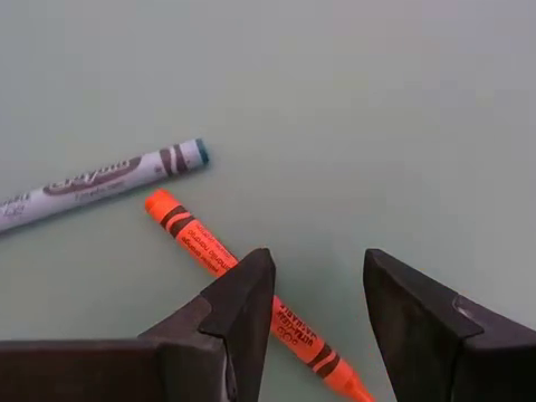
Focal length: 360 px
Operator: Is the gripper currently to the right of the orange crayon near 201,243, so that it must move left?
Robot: Yes.
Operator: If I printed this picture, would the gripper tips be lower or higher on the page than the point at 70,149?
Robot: Lower.
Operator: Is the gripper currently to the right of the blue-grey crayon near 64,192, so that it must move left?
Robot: Yes.
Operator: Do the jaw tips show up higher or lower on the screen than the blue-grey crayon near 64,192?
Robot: Lower.
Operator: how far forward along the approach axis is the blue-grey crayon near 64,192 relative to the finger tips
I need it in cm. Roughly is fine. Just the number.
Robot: 1
